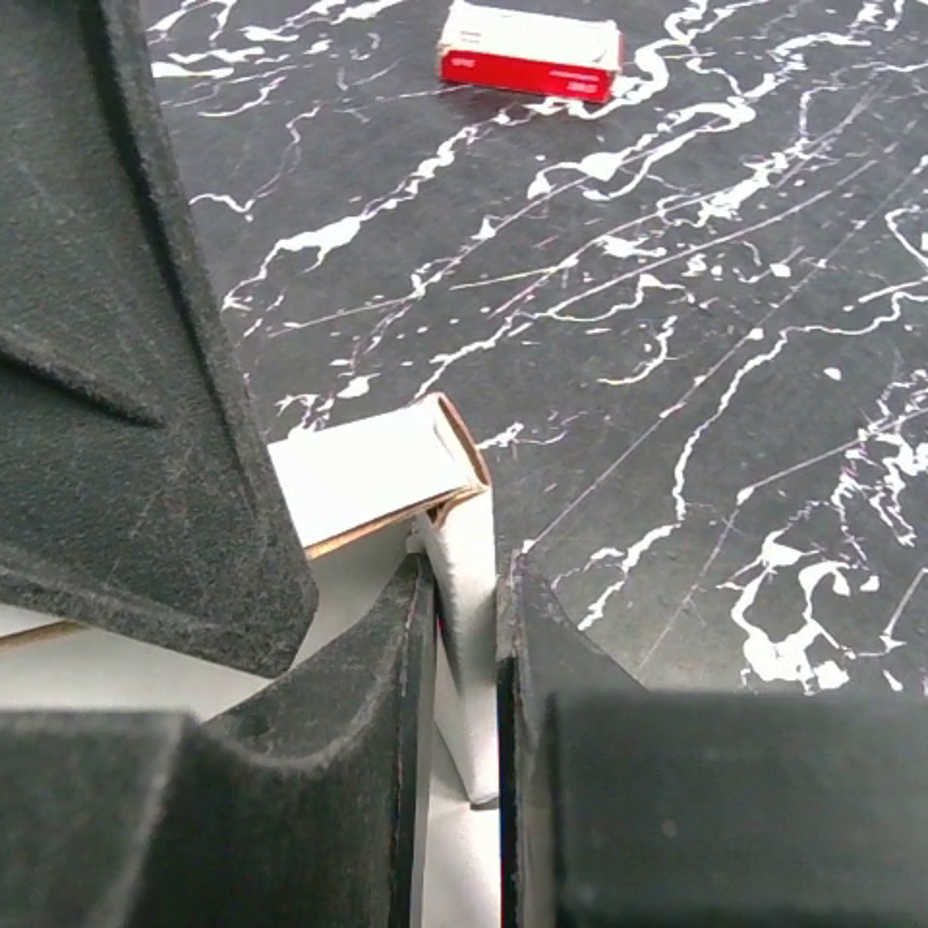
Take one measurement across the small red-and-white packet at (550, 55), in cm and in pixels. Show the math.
Physical span: about 7.3 cm
Endpoints: (440, 40), (620, 65)
Span in the image = sqrt((620 - 440)^2 + (65 - 40)^2) = 182 px
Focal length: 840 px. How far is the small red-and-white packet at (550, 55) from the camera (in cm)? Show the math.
Distance = focal length * physical span / span in the image = 840 * 7.3 / 182 = 33.7 cm
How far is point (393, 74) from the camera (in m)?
0.342
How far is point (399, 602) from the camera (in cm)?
11.6
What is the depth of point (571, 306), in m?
0.268
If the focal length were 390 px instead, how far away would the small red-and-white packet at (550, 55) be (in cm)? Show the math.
Distance = focal length * physical span / span in the image = 390 * 7.3 / 182 = 15.6 cm
